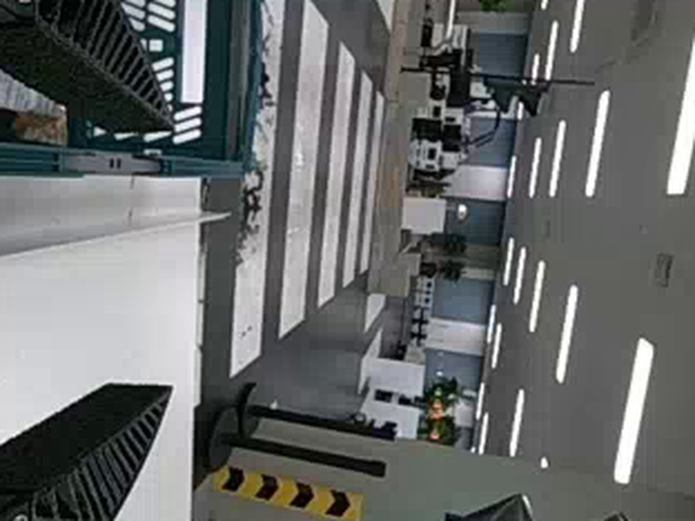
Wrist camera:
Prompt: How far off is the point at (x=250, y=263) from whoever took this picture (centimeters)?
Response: 271 cm

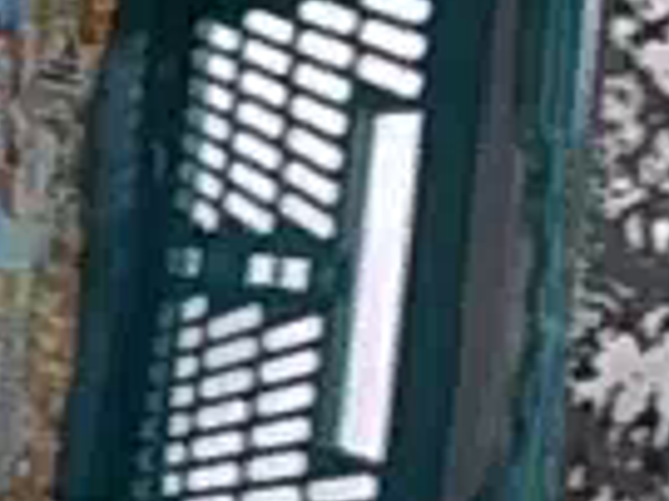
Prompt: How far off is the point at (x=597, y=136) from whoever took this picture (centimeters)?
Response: 173 cm

